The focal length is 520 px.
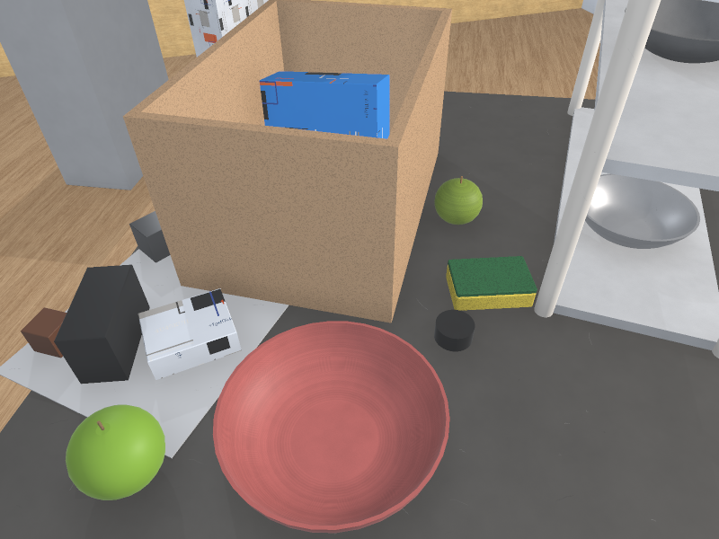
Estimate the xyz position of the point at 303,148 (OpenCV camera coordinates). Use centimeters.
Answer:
(-4.9, -10.6, 46.1)

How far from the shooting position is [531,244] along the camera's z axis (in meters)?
0.685

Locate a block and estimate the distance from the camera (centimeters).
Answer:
(103, 324), 49.9 centimeters

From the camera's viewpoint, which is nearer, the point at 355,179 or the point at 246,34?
the point at 355,179

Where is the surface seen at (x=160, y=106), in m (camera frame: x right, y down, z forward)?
(-0.198, -0.162, 0.521)

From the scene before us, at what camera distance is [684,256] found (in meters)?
0.643

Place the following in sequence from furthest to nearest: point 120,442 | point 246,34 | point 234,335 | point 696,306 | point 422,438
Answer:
1. point 246,34
2. point 696,306
3. point 234,335
4. point 422,438
5. point 120,442

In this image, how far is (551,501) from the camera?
0.439 m

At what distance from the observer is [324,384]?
0.521m

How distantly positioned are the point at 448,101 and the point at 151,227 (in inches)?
24.21

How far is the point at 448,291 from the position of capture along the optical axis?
0.624 metres

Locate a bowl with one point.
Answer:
[686, 24]

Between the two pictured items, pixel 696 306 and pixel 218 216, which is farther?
pixel 696 306

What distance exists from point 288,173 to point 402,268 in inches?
7.43

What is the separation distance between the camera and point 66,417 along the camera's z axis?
506mm

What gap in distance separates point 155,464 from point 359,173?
0.979ft

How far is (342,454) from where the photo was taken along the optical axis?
18.47 inches

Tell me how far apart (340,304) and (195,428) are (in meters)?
0.196

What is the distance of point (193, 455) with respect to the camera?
474 millimetres

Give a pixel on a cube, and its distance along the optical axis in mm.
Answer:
[150,237], 643 mm

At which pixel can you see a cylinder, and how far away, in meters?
(454, 330), 0.552 meters
